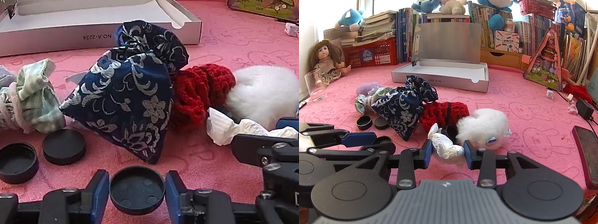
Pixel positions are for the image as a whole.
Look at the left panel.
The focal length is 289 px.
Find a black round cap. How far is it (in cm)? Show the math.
Location: (137, 191)
Opposite edges: (137, 165), (137, 215)
Size in pixels = 215 - 165 = 50 px
Actual size ~ 2.9 cm
Distance = focal length * actual size / size in pixels = 289 * 2.9 / 50 = 16.8 cm
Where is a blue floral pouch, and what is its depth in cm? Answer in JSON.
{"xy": [127, 99], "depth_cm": 18.2}
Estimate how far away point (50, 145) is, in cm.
20.4
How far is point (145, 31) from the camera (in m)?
0.199
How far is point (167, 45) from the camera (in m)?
0.203
